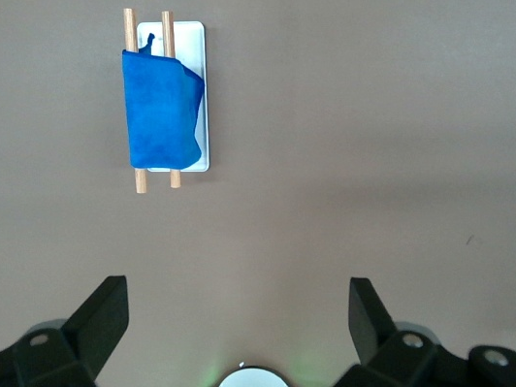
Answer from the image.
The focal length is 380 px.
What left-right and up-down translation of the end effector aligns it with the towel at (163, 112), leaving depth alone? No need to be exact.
left by 12 centimeters, up by 9 centimeters
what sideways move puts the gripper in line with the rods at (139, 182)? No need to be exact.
left by 16 centimeters
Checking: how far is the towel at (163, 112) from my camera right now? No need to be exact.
50 centimeters
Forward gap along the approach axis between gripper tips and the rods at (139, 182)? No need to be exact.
35 centimeters
